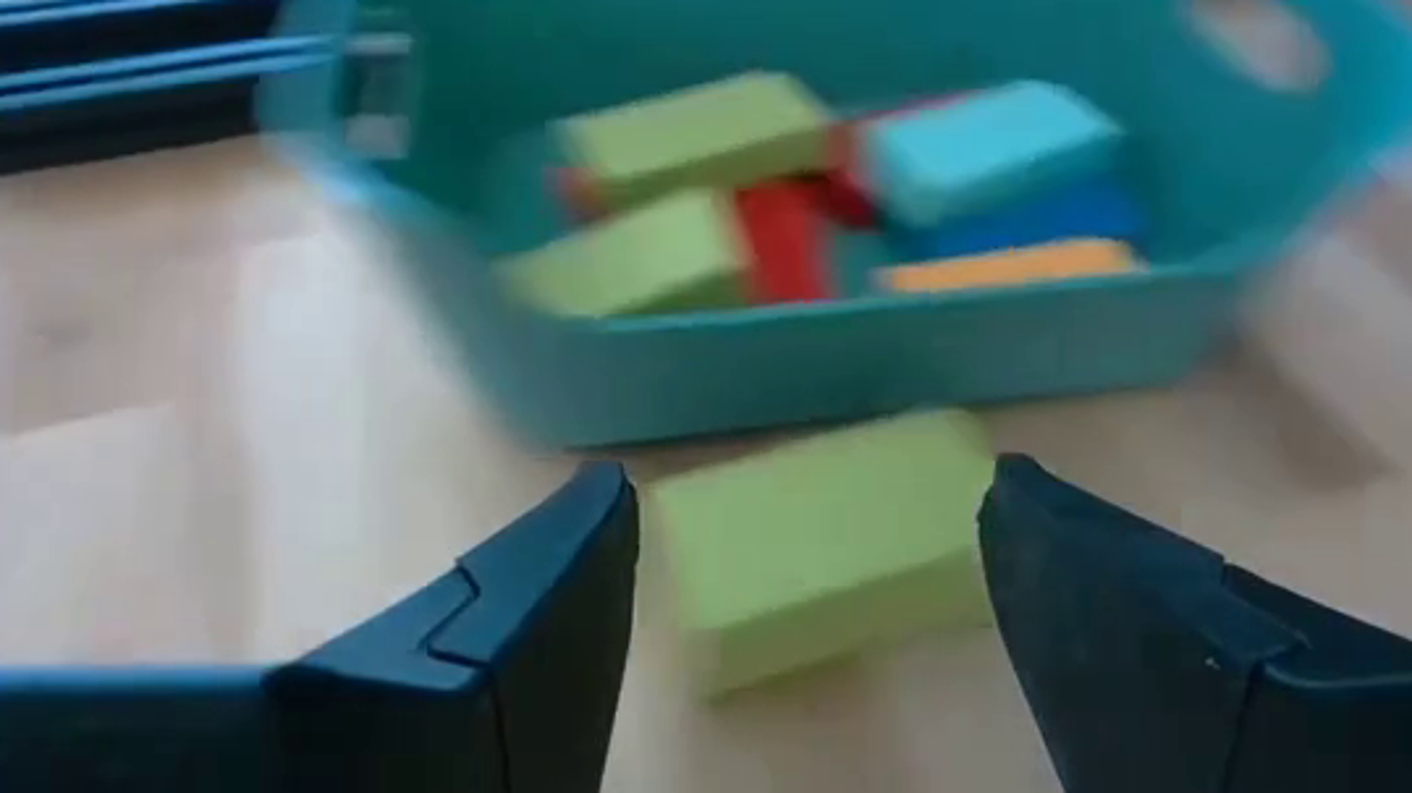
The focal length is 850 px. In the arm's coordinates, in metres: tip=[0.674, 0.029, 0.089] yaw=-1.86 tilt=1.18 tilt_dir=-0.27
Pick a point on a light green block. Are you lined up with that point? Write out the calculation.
Light green block: at (816, 529)
Spot straight below the gripper: (801, 720)
Offset right in the picture ≈ 0.003 m
Offset up in the picture ≈ 0.020 m
Picture right, in the arm's axes = (cos(yaw), sin(yaw)) = (cos(-1.86), sin(-1.86)) = (-0.285, -0.958)
Picture up, in the arm's axes = (-sin(yaw), cos(yaw)) = (0.958, -0.285)
Move = offset right * picture right + offset up * picture up = 0.003 * (-0.285, -0.958) + 0.020 * (0.958, -0.285) = (0.018, -0.009) m
Goal = tip + move = (0.674, 0.029) + (0.018, -0.009) = (0.692, 0.020) m
Length of the move = sqrt(0.018^2 + (-0.009)^2) = 0.02012 m
Lined up (within 0.02 m)? 0.02012 >= 0.02, so no
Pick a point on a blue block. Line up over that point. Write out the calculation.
Blue block: at (967, 153)
Spot straight below the gripper: (801, 720)
Offset right in the picture ≈ 0.052 m
Offset up in the picture ≈ 0.131 m
Picture right, in the arm's axes = (cos(yaw), sin(yaw)) = (cos(-1.86), sin(-1.86)) = (-0.285, -0.958)
Picture up, in the arm's axes = (-sin(yaw), cos(yaw)) = (0.958, -0.285)
Move = offset right * picture right + offset up * picture up = 0.052 * (-0.285, -0.958) + 0.131 * (0.958, -0.285) = (0.111, -0.087) m
Goal = tip + move = (0.674, 0.029) + (0.111, -0.087) = (0.785, -0.058) m
Length of the move = sqrt(0.111^2 + (-0.087)^2) = 0.141 m
Lined up already (within 0.02 m)? 0.141 >= 0.02, so no
